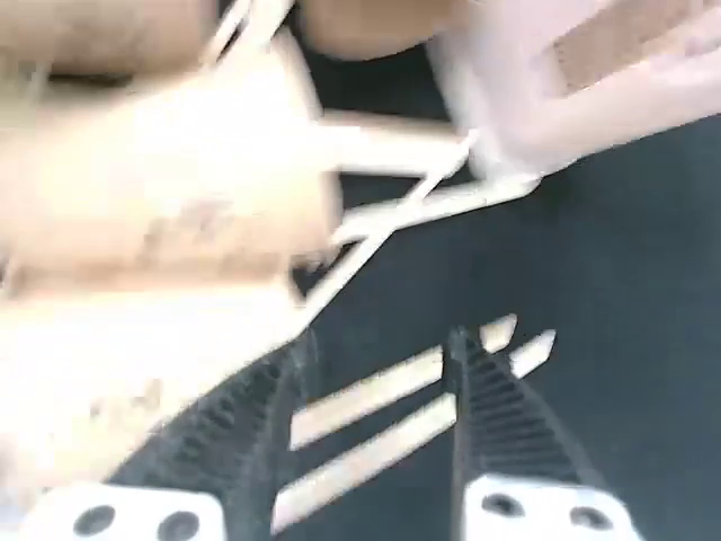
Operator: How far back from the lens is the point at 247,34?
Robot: 21 centimeters or so.
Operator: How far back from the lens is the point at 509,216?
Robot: 26 centimeters or so.
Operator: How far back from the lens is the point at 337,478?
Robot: 23 centimeters or so.
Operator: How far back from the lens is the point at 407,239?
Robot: 24 centimeters or so.
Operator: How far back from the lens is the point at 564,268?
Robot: 27 centimeters or so.
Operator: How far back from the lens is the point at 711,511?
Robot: 31 centimeters or so.
